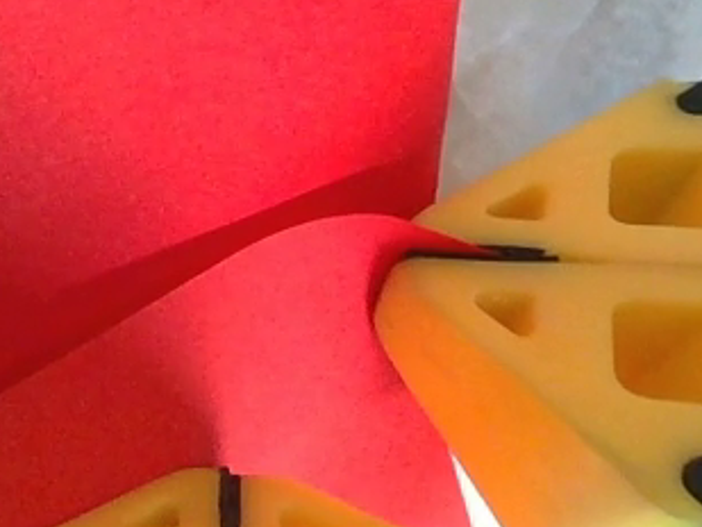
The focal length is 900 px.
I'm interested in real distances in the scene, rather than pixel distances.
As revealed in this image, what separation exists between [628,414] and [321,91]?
4.2 centimetres

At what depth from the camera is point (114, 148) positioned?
7.2 cm

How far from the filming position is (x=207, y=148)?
0.08 metres

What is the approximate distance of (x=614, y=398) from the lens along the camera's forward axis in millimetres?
87

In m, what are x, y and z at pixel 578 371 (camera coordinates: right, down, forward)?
(0.021, 0.010, 0.089)

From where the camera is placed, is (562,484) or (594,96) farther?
(594,96)

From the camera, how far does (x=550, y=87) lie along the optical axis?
0.439ft

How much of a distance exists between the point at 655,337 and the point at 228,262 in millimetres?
44

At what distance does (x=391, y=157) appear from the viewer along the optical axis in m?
0.10

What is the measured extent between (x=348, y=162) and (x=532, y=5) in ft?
0.14

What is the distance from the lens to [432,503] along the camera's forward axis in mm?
136

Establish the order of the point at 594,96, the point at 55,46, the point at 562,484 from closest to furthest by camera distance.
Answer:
the point at 55,46, the point at 562,484, the point at 594,96

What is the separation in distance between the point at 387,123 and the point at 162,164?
0.03m

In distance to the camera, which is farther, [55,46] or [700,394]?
[700,394]

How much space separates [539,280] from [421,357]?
16 millimetres

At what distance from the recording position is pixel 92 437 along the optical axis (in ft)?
0.26

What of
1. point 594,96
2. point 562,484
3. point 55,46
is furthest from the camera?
point 594,96

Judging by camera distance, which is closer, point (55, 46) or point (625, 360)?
point (55, 46)

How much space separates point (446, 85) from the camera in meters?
0.11

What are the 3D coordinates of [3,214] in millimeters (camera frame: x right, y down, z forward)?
(-26, -4, 65)

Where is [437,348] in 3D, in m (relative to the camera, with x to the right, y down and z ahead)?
(0.009, 0.009, 0.100)

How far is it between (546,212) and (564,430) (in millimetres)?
25

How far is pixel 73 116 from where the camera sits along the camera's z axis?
68 mm
